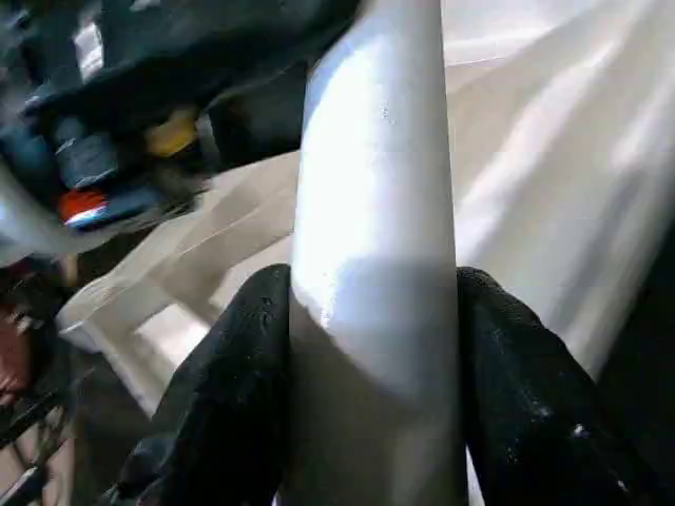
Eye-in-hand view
Prompt: Measure how far the white table leg at (373, 190) and the point at (365, 305) are from each other. Answer in inches.
Response: 1.0

Prompt: Find the depth of the white table leg at (373, 190). Answer in inches.
Response: 3.5

Prompt: Distance from camera to the point at (365, 305): does it exceed 5.8 in? Reply YES or NO.
Response: NO.

Prompt: Which has more distance from the camera: the point at (379, 480) or the point at (389, 137)?
Response: point at (389, 137)

